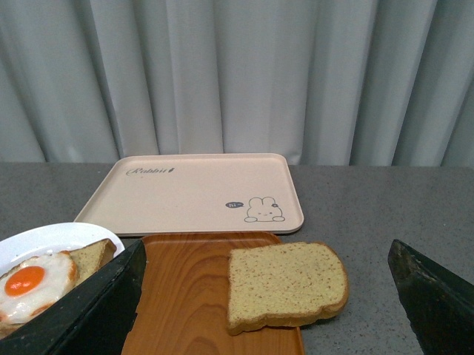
* **Euclidean distance to the round white plate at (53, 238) from fingertips (centimeters):** 43.7
* **gripper advance to level with the brown wood-grain tray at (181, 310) (centimeters):** 14.9
* **fingertip aim correction toward the brown wood-grain tray (centimeters):** left 7.5, down 23.8
* **L/R of the fried egg w.r.t. gripper:** left
